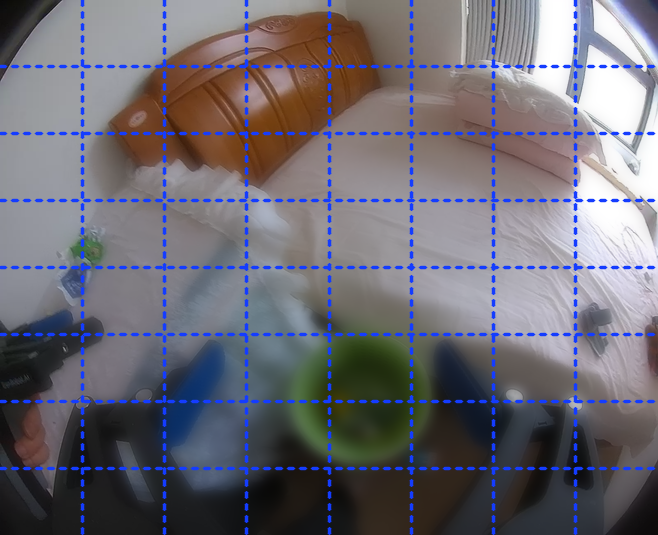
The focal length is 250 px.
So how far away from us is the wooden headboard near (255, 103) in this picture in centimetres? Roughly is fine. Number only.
69

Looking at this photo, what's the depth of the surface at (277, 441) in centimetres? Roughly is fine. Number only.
62

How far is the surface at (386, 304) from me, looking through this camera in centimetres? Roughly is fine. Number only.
56

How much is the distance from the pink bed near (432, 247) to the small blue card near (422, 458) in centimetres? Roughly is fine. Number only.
77

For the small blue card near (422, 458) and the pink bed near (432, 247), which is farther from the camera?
small blue card

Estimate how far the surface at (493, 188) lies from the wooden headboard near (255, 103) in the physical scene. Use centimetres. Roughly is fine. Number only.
86

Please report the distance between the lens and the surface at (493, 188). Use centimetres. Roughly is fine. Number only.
70

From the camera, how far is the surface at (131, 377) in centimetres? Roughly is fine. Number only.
22

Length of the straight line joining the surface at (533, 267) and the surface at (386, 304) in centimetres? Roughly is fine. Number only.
44

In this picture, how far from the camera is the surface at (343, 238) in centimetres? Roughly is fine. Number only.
66

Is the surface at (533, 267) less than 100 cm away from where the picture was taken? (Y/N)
Y

